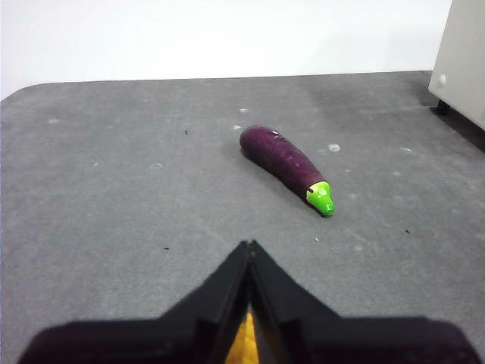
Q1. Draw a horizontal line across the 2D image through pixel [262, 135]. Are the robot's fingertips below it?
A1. yes

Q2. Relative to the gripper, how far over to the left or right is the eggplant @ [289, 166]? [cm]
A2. right 4.2 centimetres

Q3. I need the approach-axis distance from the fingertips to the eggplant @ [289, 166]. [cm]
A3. 24.3 centimetres

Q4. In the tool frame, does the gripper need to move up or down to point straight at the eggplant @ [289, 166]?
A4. down

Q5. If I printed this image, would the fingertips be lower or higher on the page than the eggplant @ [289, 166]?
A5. lower

